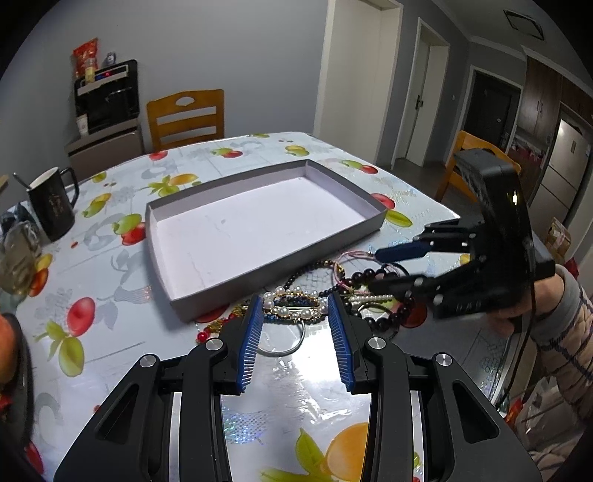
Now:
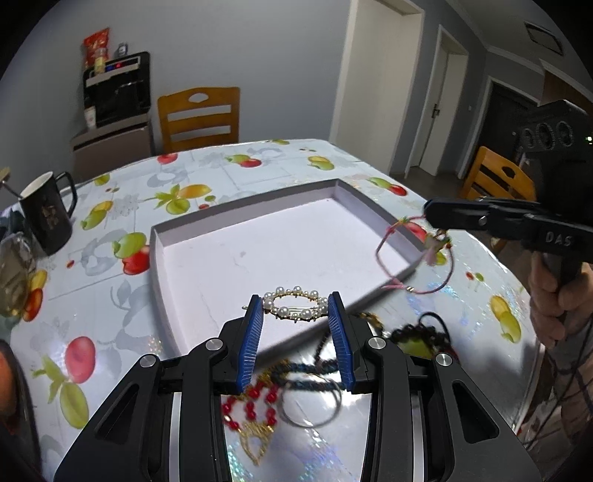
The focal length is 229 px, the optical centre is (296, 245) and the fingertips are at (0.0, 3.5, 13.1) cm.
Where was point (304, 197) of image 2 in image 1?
[277, 176]
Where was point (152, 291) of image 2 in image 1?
[147, 255]
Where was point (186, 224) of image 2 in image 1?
[176, 201]
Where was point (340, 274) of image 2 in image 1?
[306, 233]
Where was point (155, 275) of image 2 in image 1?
[150, 243]
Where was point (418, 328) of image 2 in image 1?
[379, 272]
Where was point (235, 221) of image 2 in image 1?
[218, 198]
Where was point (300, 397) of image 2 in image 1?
[270, 331]
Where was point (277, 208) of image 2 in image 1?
[255, 186]
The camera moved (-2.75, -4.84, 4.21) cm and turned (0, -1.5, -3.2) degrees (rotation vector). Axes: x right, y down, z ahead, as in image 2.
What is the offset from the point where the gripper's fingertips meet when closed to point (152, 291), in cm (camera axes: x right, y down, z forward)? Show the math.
Match in image 1: (147, 255)
Lens distortion: too large to triangulate
Depth ≈ 21.1 cm
Right of the camera ≈ -15.8 cm
Down from the camera ≈ 5.0 cm
Offset = (right, down, depth) - fingertips = (-15.8, 5.0, 21.1) - (0.0, 3.5, 13.1) = (-15.8, 1.5, 8.0) cm
Between the fingers? no
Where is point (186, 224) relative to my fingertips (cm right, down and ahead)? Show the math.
Match in image 1: (176, 201)
Lens distortion: too large to triangulate
Depth ≈ 26.1 cm
Right of the camera ≈ -13.7 cm
Down from the camera ≈ -2.6 cm
Offset = (right, down, depth) - fingertips = (-13.7, -2.6, 26.1) - (0.0, 3.5, 13.1) = (-13.7, -6.1, 13.0) cm
Between the fingers? no
